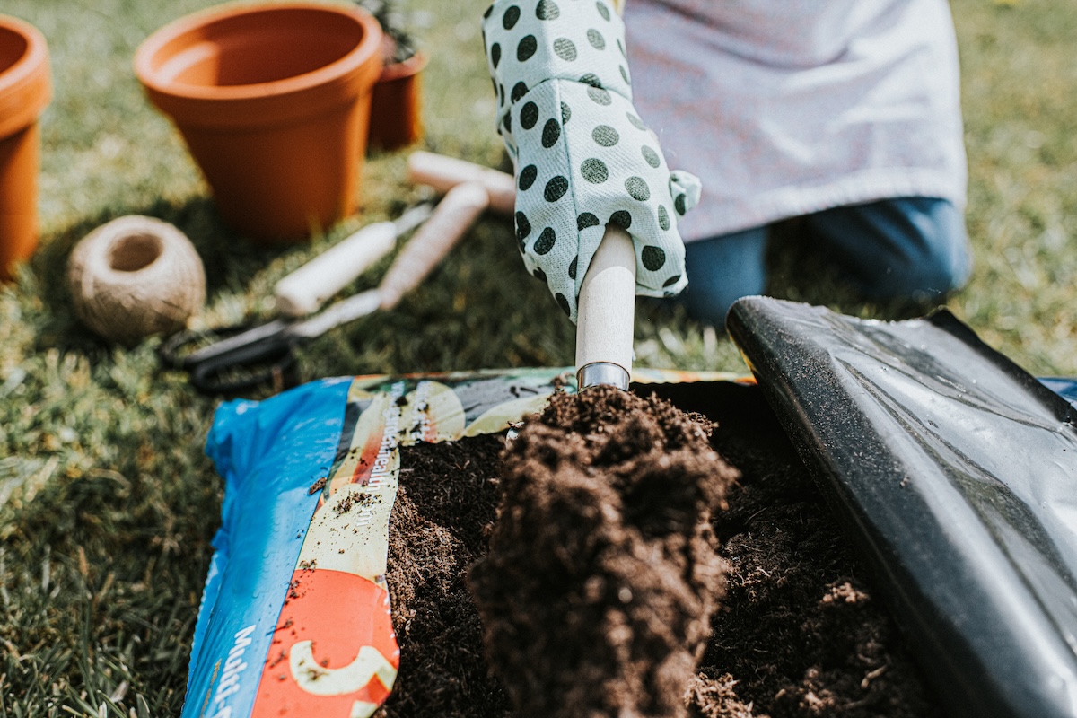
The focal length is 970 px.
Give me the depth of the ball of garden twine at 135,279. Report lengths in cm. 77.8 centimeters
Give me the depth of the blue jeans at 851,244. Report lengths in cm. 86.9 centimeters
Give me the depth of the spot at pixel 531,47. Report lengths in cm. 56.4 centimeters
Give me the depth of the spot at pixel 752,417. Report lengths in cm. 59.1 centimeters
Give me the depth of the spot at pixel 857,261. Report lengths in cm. 87.8 centimeters
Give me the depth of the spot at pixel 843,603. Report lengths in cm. 47.3 centimeters
